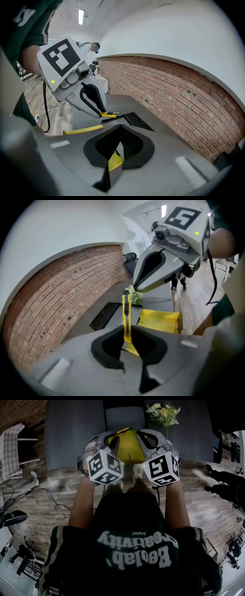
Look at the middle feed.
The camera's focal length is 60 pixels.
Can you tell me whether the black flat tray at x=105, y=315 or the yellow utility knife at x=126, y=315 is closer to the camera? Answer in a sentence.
Comparing the black flat tray at x=105, y=315 and the yellow utility knife at x=126, y=315, the smaller distance from the camera belongs to the yellow utility knife.

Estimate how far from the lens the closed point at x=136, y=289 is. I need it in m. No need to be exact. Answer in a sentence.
The closed point at x=136, y=289 appears at a camera distance of 0.12 m.

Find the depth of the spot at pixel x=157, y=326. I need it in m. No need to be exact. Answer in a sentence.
The estimated depth of the spot at pixel x=157, y=326 from the camera is 0.23 m.

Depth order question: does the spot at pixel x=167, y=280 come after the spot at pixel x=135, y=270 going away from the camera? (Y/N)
N

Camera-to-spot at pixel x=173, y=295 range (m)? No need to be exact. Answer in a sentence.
The depth of the spot at pixel x=173, y=295 is 1.10 m.

